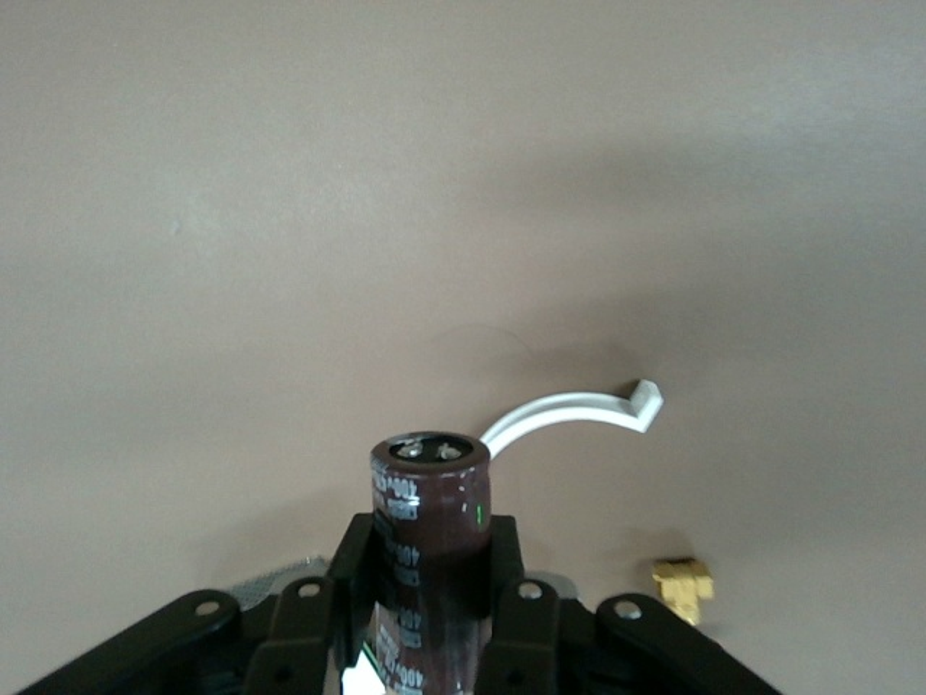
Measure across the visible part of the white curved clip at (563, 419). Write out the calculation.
Physical size ≈ 11.4 cm
Endpoints: (484, 433), (664, 402)
Apparent size = sqrt((664 - 484)^2 + (433 - 402)^2) = 183 px
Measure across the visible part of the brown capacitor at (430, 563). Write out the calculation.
Physical size ≈ 2.4 cm
Endpoints: (384, 563), (485, 563)
Apparent size = 485 - 384 = 101 px
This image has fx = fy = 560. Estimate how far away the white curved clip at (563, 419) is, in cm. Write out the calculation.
Distance from the camera = focal length * physical size / apparent size = 560 * 11.4 / 183 = 34.9 cm
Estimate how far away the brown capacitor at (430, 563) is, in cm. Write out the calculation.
Distance from the camera = focal length * physical size / apparent size = 560 * 2.4 / 101 = 13.3 cm
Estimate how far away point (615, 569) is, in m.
0.40
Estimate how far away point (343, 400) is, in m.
0.37
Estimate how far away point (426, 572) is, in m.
0.13
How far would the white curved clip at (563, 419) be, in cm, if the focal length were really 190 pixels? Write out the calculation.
Distance from the camera = focal length * physical size / apparent size = 190 * 11.4 / 183 = 11.8 cm
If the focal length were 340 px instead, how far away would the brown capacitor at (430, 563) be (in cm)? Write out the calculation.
Distance from the camera = focal length * physical size / apparent size = 340 * 2.4 / 101 = 8.1 cm
